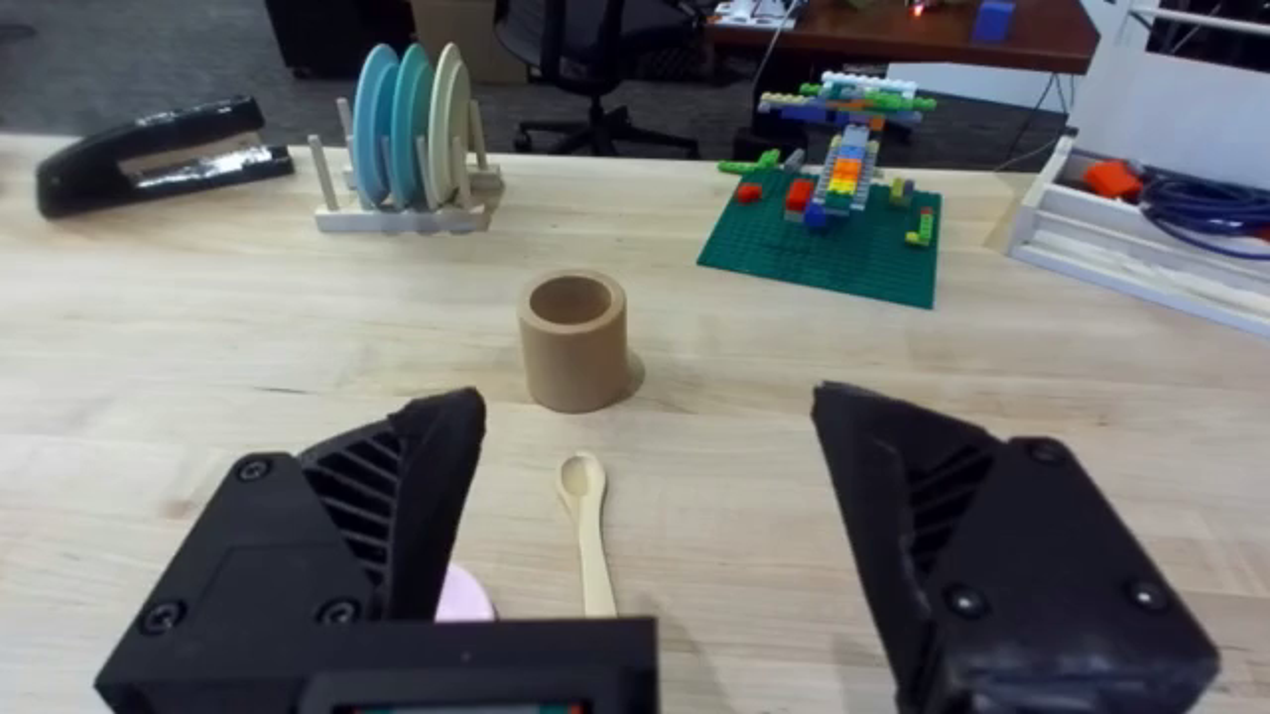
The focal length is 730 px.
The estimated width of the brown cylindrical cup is 0.054 m.
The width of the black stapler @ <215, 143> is 0.062 m.
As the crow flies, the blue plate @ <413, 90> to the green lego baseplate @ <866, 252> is 0.334 m.
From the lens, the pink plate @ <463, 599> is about 0.306 m away.
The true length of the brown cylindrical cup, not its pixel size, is 0.077 m.
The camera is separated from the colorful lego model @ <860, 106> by 0.500 m.
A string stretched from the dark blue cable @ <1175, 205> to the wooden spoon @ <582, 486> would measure 0.432 m.
